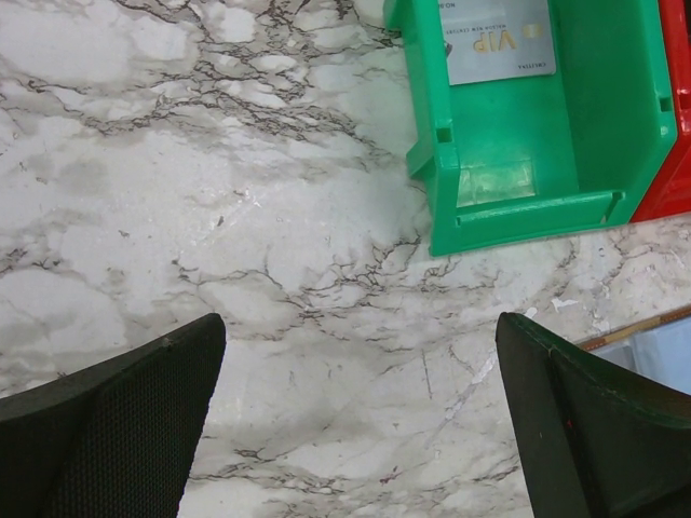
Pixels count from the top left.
**Which direction in the camera image, left or right, would you advise sending the gripper so it ends up farther from the thin card at (498, 38)?
(1) left
(2) right**
1

**If the photo were flipped vertically, which side would the thin card at (498, 38) be on, left or right?
(1) right
(2) left**
1

**Should a centred tool travel away from or towards the right side of the frame to grab the green bin at (536, 155)?
(1) away from
(2) towards**
2

